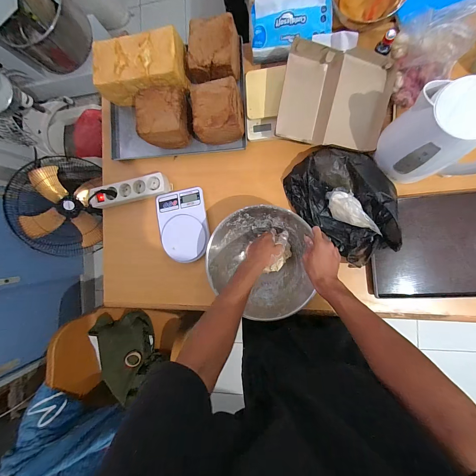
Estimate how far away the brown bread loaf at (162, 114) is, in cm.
60.9
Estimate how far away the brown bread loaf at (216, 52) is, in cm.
59.1
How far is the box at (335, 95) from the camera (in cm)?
57.4
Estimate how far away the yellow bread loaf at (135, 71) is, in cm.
63.2
